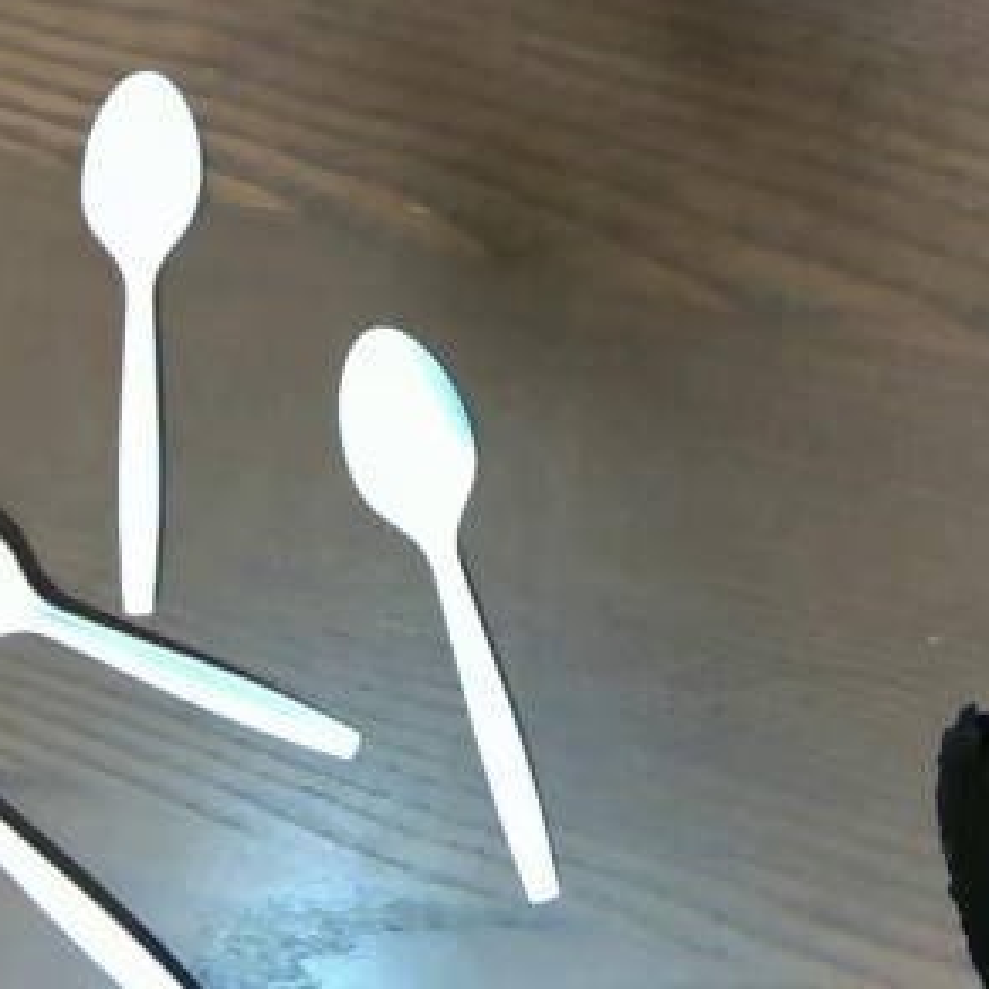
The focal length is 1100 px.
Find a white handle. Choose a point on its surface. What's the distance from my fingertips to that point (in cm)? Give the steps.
Where the fingertips would meet: at (400, 770), depth ≈ 9.5 cm
White handle: at (489, 706), depth ≈ 31.5 cm
Ahead = object depth - fingertip depth = 31.5 - 9.5 = 22.0 cm
Right of the fingertips ≈ 2.3 cm
Down from the fingertips ≈ 5.9 cm
Straight-line distance = √(ahead² + right² + down²) = √(22.0² + 2.3² + 5.9²) = 22.9 cm
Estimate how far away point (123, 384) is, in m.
0.336
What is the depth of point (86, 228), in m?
0.344
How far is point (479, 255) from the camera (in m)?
0.334
